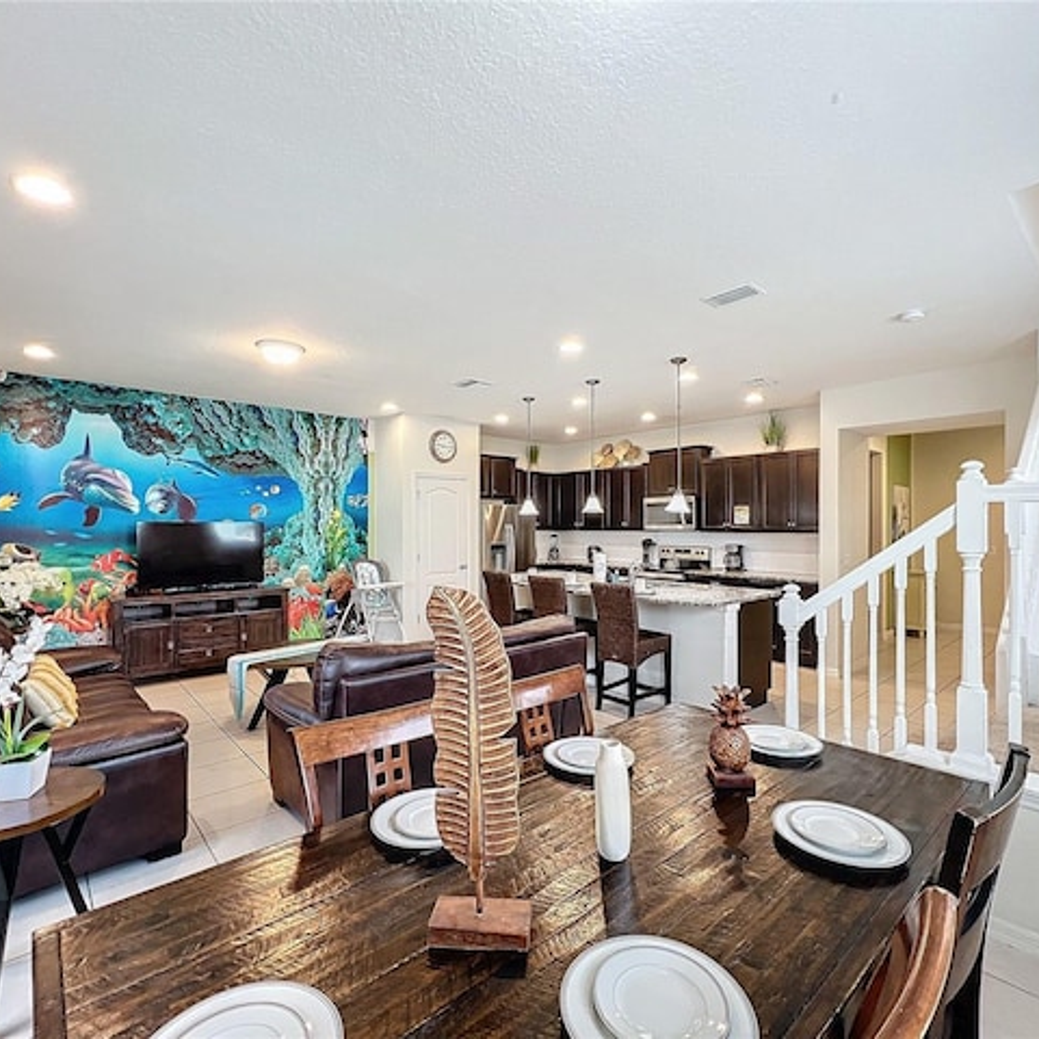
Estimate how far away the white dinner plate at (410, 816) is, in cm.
133.7
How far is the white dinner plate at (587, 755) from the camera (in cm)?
172.8
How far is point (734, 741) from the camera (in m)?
1.558
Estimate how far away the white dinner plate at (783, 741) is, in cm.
181.7
